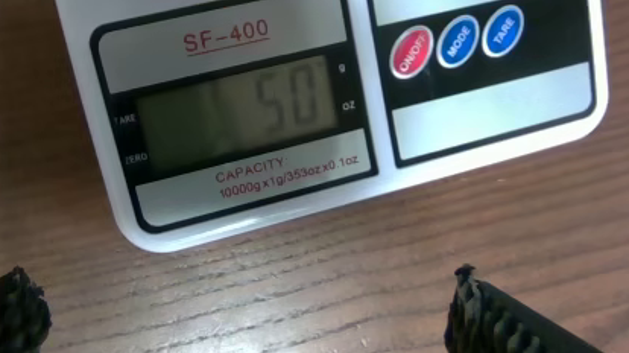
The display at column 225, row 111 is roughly 0.8in across.
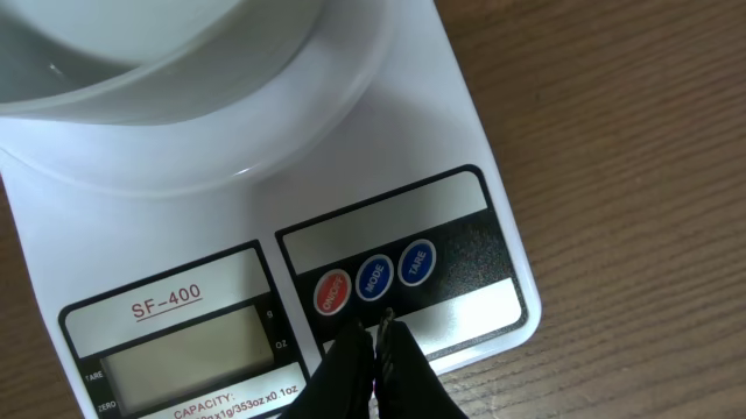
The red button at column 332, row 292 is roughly 0.5in across.
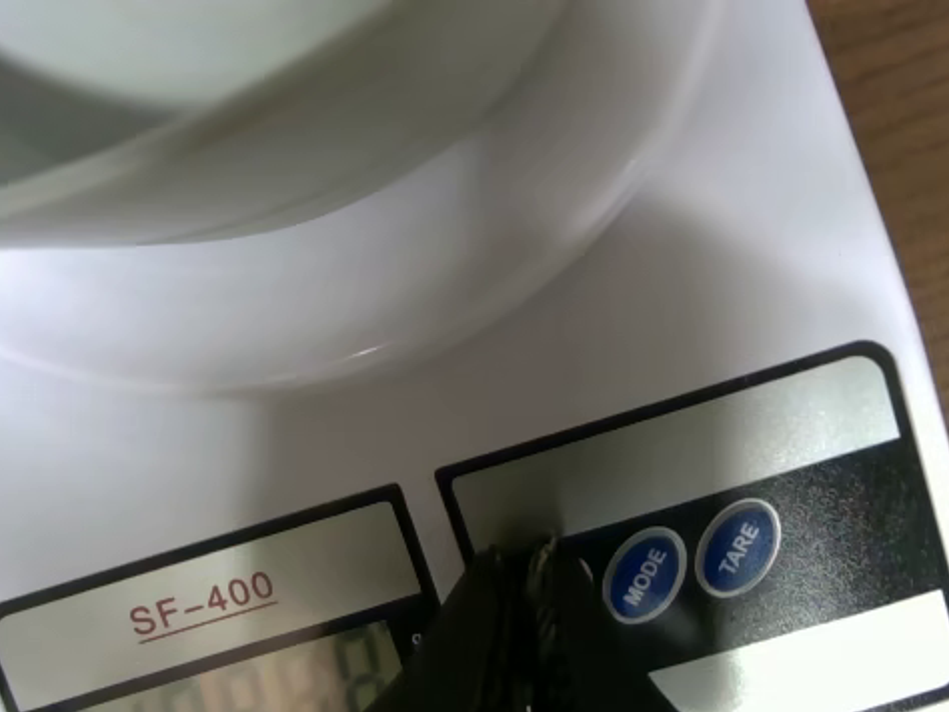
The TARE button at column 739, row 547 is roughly 0.6in across.
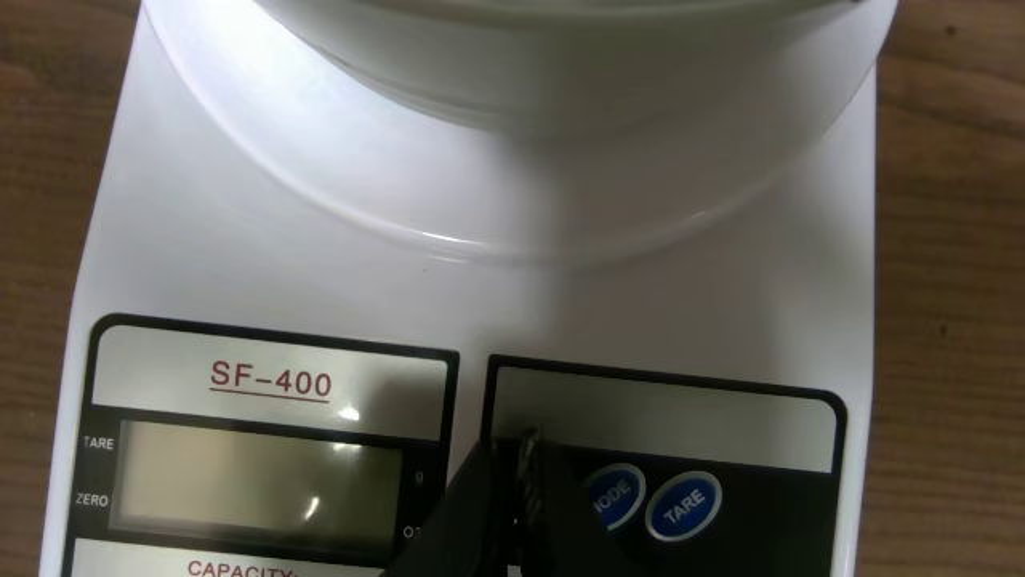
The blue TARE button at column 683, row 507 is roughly 0.5in across.
